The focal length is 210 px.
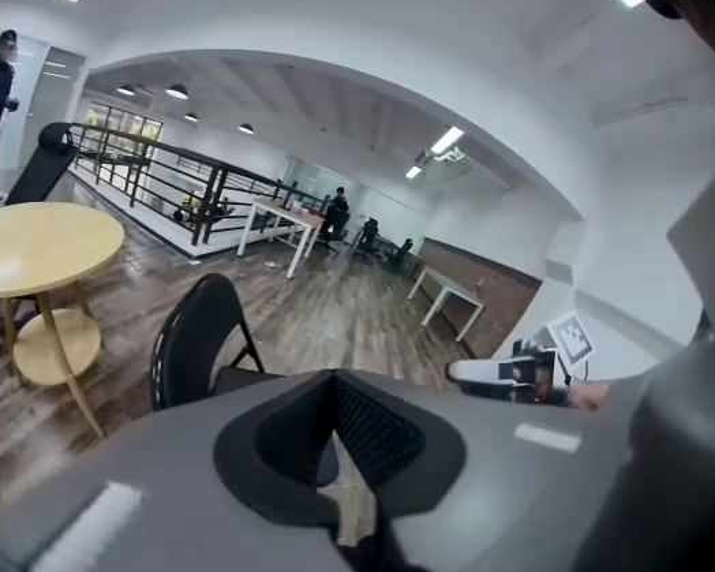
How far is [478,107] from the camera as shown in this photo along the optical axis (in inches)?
48.10

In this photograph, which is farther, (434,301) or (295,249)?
(434,301)

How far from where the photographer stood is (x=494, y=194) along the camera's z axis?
3.743 metres

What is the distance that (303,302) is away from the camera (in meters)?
2.127

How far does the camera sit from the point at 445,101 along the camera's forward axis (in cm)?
122.9

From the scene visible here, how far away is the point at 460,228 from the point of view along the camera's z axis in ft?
15.257

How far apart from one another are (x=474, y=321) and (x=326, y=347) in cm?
264.6

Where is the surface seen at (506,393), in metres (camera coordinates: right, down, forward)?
(0.175, 0.126, 0.204)

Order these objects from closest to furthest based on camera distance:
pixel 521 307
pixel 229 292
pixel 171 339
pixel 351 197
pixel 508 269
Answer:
pixel 171 339, pixel 229 292, pixel 521 307, pixel 508 269, pixel 351 197

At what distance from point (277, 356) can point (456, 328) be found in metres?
3.216

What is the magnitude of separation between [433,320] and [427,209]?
3.576 m

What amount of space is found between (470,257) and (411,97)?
3376 mm

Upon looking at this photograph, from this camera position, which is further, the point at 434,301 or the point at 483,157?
the point at 434,301

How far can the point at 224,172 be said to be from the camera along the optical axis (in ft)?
5.336

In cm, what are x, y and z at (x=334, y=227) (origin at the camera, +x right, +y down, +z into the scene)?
(-46.6, -124.4, 421.3)

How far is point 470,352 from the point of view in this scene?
296.8cm

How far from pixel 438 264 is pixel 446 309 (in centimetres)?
150.1

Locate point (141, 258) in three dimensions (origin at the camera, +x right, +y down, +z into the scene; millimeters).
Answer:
(-1896, -206, 1236)

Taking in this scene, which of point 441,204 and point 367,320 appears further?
point 441,204

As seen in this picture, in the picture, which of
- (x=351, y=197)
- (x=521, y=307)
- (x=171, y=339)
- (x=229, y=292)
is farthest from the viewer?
(x=351, y=197)

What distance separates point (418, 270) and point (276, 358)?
214.13 inches

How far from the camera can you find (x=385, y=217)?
19.155 ft

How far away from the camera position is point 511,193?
3265mm
